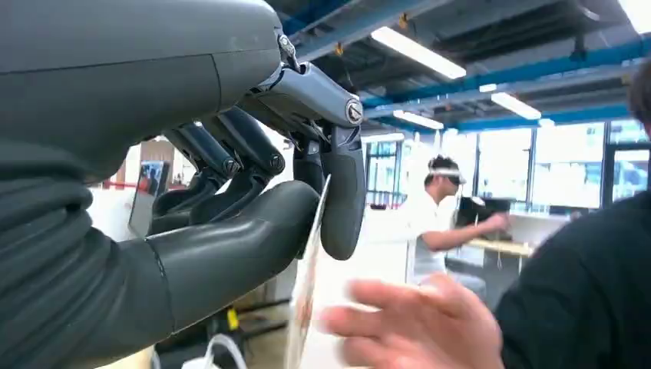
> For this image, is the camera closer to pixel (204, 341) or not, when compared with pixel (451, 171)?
yes
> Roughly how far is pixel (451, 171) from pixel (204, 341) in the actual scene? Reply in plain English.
Best guess: 168 cm.
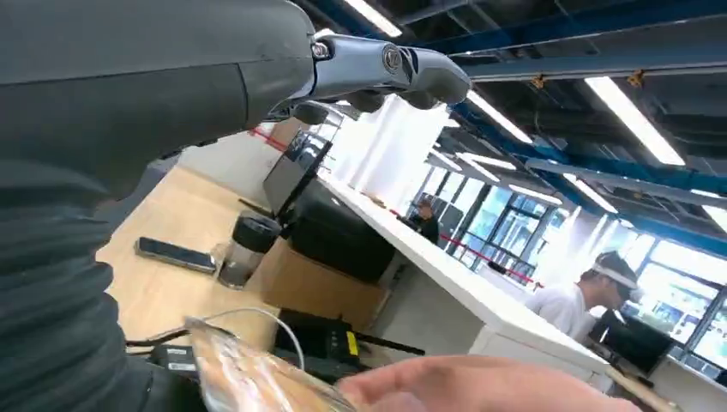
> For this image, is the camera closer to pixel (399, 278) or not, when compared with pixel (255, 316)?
no
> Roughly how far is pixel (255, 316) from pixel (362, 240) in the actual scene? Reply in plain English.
Best guess: 24 cm.
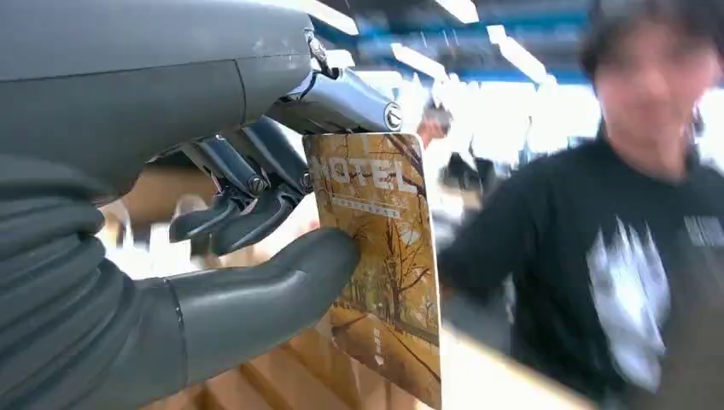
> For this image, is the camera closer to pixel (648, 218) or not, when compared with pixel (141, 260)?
no
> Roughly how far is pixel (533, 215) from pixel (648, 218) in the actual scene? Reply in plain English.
Best guess: 16 cm.
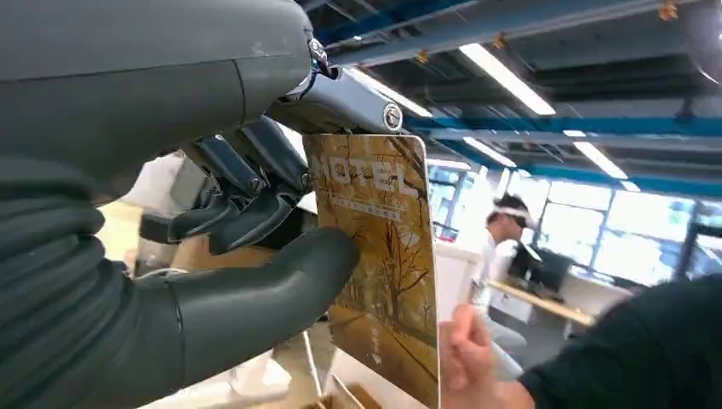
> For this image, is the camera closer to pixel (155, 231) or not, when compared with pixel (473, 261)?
no
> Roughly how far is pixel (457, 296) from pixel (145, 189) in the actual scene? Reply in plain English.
Best guess: 131 cm.
